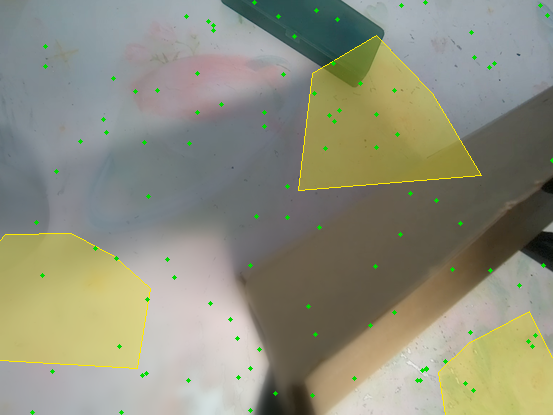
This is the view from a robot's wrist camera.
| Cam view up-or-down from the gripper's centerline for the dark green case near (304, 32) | Up. |
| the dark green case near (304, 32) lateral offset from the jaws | 32 mm right. |
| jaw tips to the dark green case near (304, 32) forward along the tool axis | 291 mm. |
